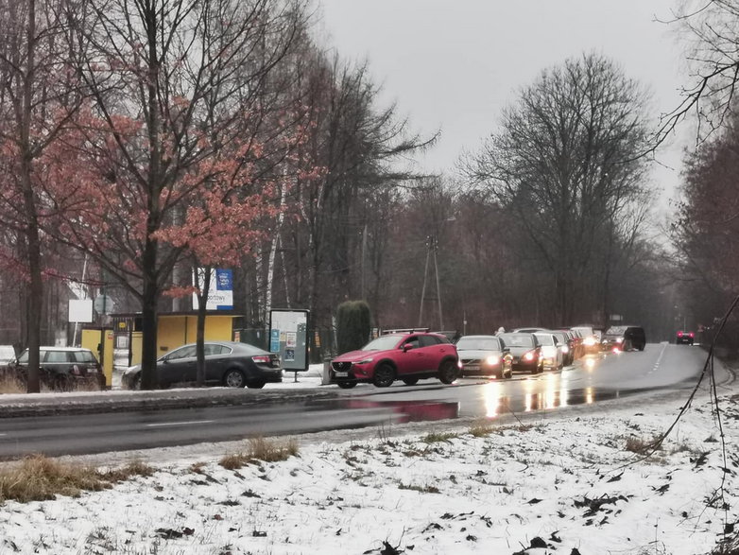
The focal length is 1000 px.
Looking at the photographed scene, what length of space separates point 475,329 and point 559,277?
680 centimetres

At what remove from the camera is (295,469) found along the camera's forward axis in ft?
34.1

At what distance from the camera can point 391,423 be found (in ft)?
55.4

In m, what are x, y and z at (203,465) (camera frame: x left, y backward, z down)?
(1.68, -10.12, 1.91)

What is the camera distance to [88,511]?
768cm

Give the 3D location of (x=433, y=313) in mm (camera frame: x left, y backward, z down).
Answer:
(-4410, -68938, 2483)

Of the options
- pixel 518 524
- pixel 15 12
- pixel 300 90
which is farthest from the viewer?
pixel 300 90

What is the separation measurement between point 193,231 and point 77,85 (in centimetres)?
419

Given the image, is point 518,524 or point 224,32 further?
point 224,32

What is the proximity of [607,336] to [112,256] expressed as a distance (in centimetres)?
3954

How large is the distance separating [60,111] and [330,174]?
18.1 meters

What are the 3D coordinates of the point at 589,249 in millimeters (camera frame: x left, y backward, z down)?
(-14845, -67375, -1915)

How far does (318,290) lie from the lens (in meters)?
44.8

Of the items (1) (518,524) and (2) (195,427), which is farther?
(2) (195,427)

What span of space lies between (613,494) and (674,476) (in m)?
1.62

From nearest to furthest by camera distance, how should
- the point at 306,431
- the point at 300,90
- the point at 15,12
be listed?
the point at 306,431, the point at 15,12, the point at 300,90

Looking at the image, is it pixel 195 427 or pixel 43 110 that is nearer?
pixel 195 427

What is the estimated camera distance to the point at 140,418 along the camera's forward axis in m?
18.0

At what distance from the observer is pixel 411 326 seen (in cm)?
6241

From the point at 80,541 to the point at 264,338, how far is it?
121 feet

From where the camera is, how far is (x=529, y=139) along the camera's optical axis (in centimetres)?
6091

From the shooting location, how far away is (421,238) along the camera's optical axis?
3127 inches

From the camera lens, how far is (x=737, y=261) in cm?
3731
